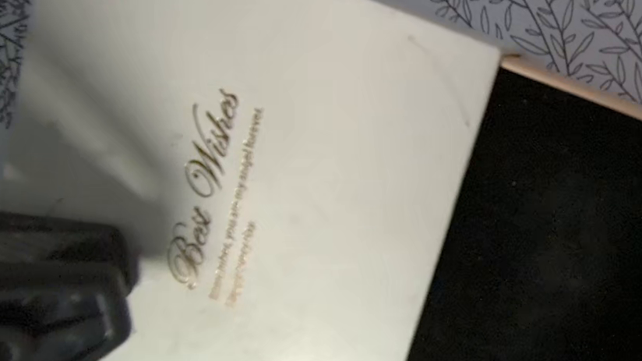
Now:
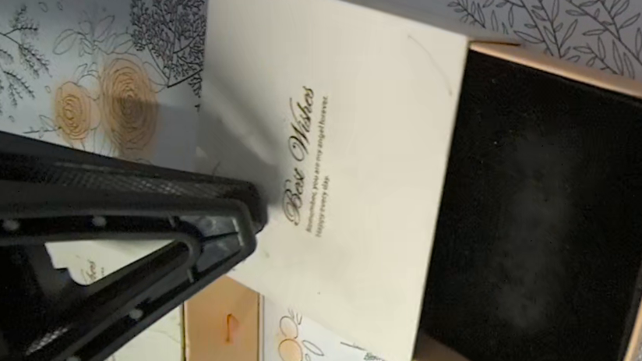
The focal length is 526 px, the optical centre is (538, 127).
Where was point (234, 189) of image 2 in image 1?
[87, 239]
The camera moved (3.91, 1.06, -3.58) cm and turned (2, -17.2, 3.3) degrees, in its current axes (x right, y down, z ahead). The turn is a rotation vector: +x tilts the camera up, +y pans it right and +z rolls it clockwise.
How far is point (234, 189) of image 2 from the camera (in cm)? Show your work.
In image 1: (87, 239)
Lens distortion: small, but non-square pixels can throw off triangulation
Depth by eye ≈ 15.6 cm
